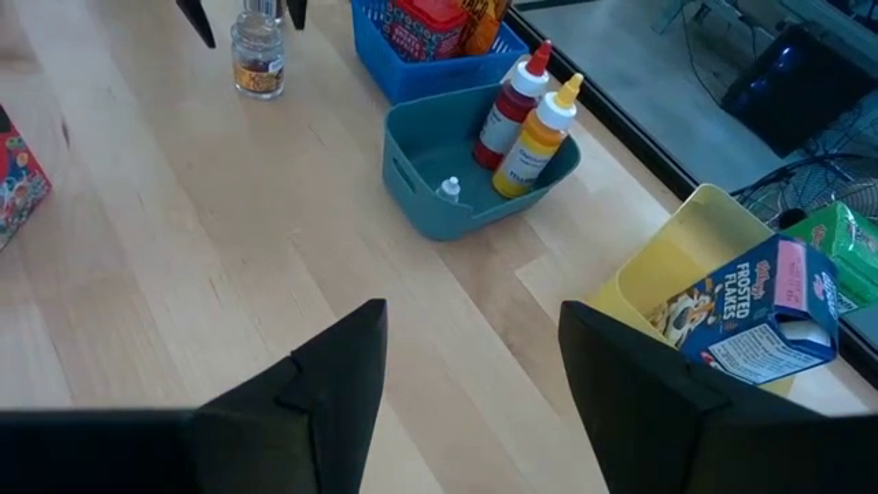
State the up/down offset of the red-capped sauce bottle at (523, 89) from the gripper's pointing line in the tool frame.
Up by 4.7 centimeters
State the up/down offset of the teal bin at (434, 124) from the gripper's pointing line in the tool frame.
Up by 1.8 centimeters
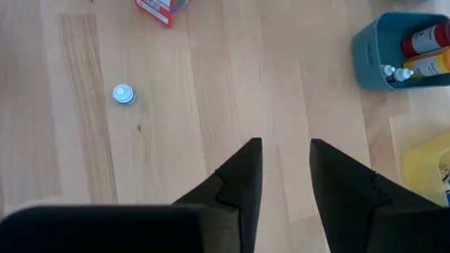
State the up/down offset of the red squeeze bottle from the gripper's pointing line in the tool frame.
Up by 1.5 centimeters
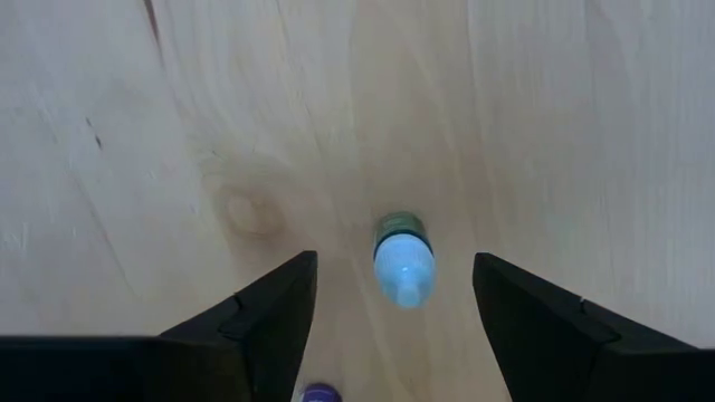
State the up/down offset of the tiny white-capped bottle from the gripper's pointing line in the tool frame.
Up by 0.7 centimeters
